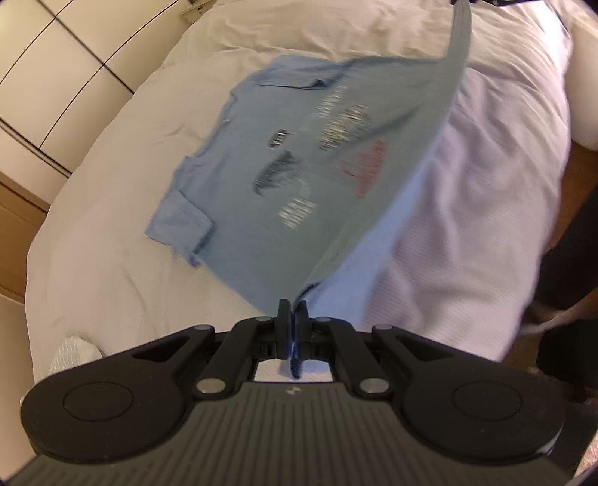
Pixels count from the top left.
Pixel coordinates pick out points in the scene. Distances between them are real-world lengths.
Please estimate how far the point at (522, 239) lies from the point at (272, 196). roughly 11.9 inches
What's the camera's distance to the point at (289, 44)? It's roughly 21.5 inches from the lens.
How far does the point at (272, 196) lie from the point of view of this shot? It's about 14.2 inches away.
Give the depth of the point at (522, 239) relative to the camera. Roughly 8.5 inches.
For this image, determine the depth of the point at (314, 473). 1.5 inches, roughly.
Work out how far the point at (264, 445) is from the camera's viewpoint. Somewhere near 1.8 inches.
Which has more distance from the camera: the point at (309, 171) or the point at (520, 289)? the point at (309, 171)
